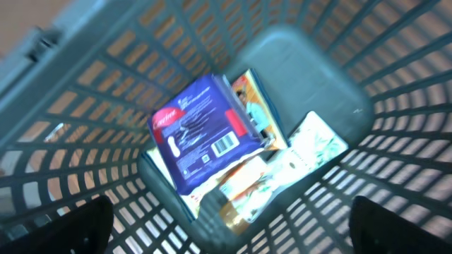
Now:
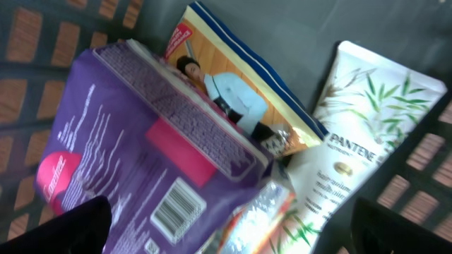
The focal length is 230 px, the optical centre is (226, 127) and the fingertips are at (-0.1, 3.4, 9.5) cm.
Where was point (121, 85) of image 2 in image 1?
[220, 91]
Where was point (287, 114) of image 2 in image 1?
[276, 131]
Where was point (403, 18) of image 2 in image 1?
[339, 112]
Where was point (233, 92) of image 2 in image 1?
[257, 113]
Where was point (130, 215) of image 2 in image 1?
[201, 142]
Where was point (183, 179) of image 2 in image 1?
[233, 132]
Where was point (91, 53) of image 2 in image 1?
[211, 75]
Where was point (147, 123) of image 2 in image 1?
[226, 108]
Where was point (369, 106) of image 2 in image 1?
[313, 143]
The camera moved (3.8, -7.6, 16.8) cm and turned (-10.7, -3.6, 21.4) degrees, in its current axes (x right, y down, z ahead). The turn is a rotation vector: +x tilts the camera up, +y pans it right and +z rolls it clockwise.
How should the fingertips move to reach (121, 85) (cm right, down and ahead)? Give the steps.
Match in image 1: (220, 91)
Lens distortion: small
Corrected for the turn = (220, 91) rotated by (10.7, 3.6, -21.4) degrees = (213, 48)
Shift in x = 213 - 121 = 92 px
Pixels from centre = 213 - 226 = -13 px
Depth = (focal length * move right - pixels from centre * move ahead) / shift = (230 * 3.8 - (-13) * 16.8) / 92 = (874 - (-218.4)) / 92 = 1092.4 / 92 = 11.9 cm
Right of the camera = (x - centre x) * depth / focal length = (121 - 226) * 11.9 / 230 = -5.4 cm
Down from the camera = (y - centre y) * depth / focal length = (85 - 127) * 11.9 / 230 = -2.2 cm
Offset = (right, down, depth) - fingertips = (-5.4, -2.2, 11.9) - (-0.1, 3.4, 9.5) = (-5.3, -5.6, 2.4) cm
Between the fingers? no
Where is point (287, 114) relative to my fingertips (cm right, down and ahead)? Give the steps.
Match in image 1: (276, 131)
Lens distortion: small
Corrected for the turn = (276, 131) rotated by (10.7, 3.6, -21.4) degrees = (282, 66)
Shift in y = 66 - 114 = -48 px
Pixels from centre = 66 - 127 = -61 px
Depth = (focal length * move down - pixels from centre * move ahead) / shift = (230 * (-7.6) - (-61) * 16.8) / (-48) = (-1748 - (-1024.8)) / (-48) = -723.2 / (-48) = 15.1 cm
Right of the camera = (x - centre x) * depth / focal length = (287 - 226) * 15.1 / 230 = 4.0 cm
Down from the camera = (y - centre y) * depth / focal length = (114 - 127) * 15.1 / 230 = -0.9 cm
Offset = (right, down, depth) - fingertips = (4.0, -0.9, 15.1) - (-0.1, 3.4, 9.5) = (4.1, -4.3, 5.6) cm
Between the fingers? no
